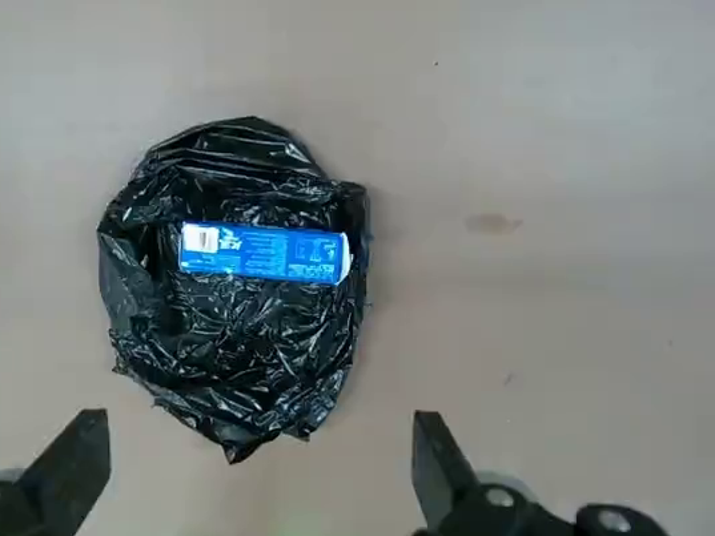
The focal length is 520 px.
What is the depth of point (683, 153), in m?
0.589
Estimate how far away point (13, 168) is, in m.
0.618
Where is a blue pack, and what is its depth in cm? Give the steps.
Position in the image: (213, 248)
Opposite edges: (181, 245), (350, 259)
Span in the image = sqrt((350 - 181)^2 + (259 - 245)^2) = 170 px
Real span: about 18.5 cm
Depth = focal length * real span / span in the image = 520 * 18.5 / 170 = 56.6 cm
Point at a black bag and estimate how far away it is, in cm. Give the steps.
Position in the image: (245, 357)
Opposite edges: (119, 193), (351, 365)
Span in the image = sqrt((351 - 119)^2 + (365 - 193)^2) = 289 px
Real span: about 32.8 cm
Depth = focal length * real span / span in the image = 520 * 32.8 / 289 = 59.0 cm
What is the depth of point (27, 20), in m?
0.583
